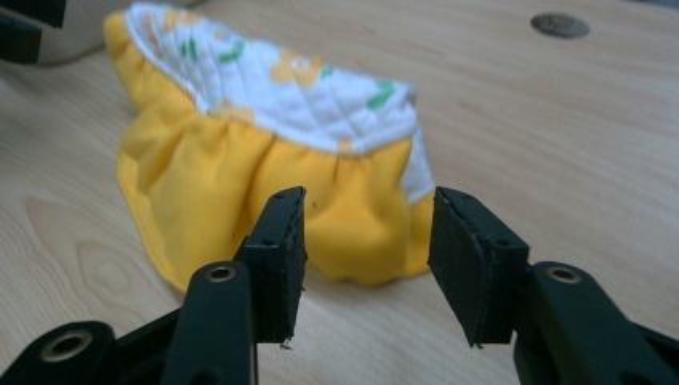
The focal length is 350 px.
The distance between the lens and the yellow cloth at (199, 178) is 5.9 in.
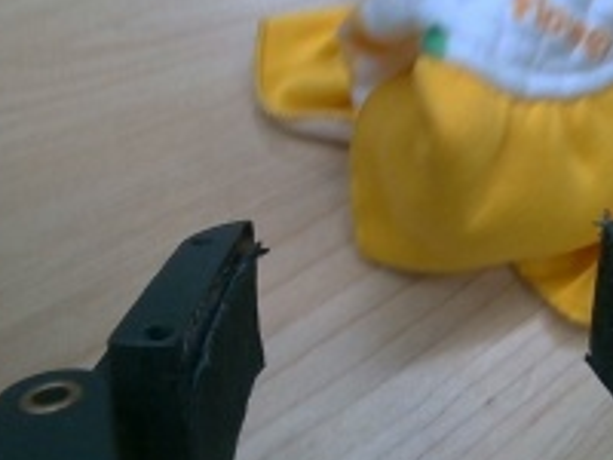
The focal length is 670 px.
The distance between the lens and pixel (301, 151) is 7.8 in.
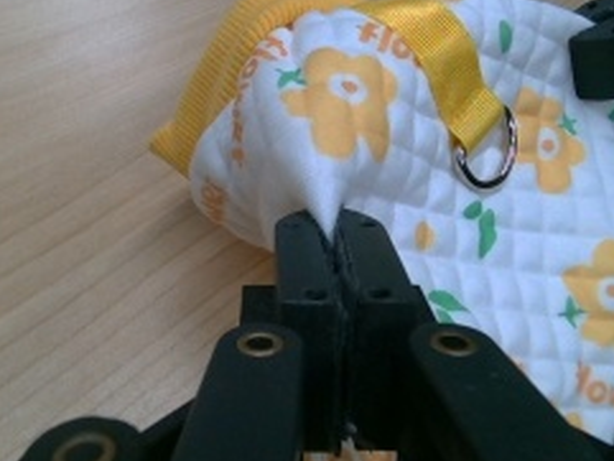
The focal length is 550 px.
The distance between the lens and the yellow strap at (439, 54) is 4.9 in.
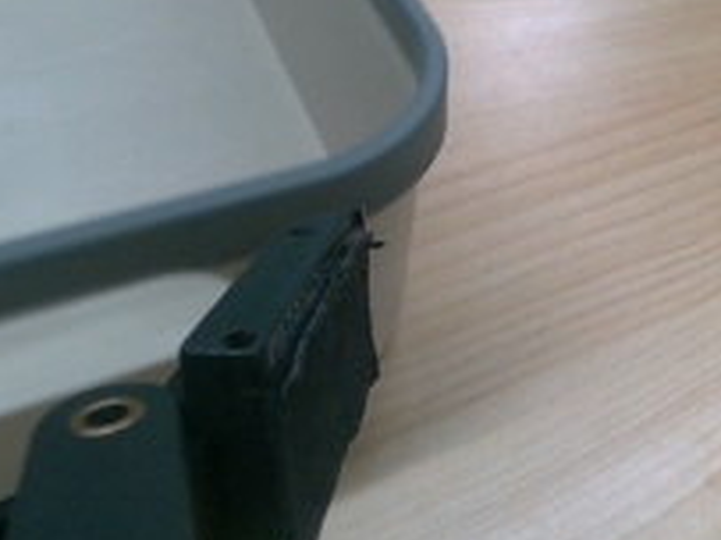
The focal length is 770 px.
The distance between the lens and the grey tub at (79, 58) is 11.7 in.
